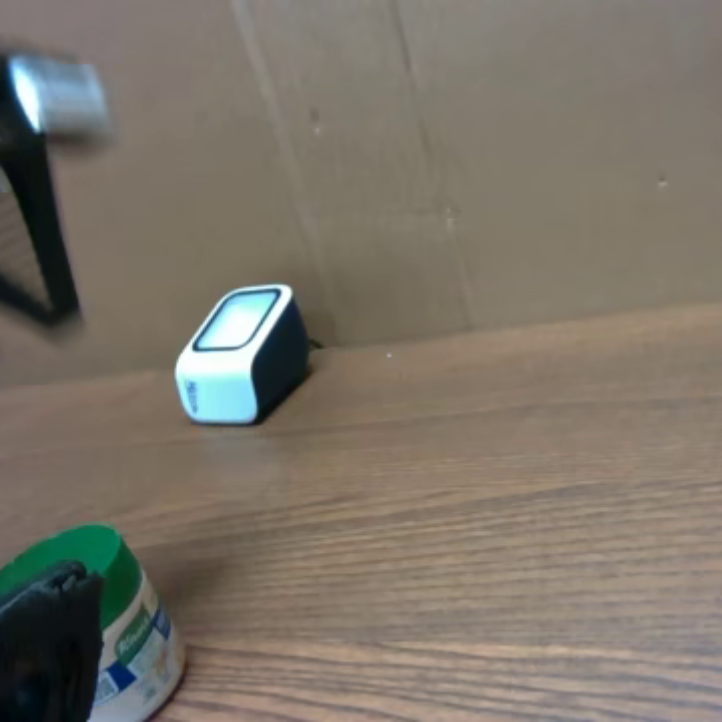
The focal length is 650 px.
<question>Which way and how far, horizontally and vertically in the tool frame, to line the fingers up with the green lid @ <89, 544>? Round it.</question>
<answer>left by 0.17 m; down by 0.14 m</answer>
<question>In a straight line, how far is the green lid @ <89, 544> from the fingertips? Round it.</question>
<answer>0.28 m</answer>
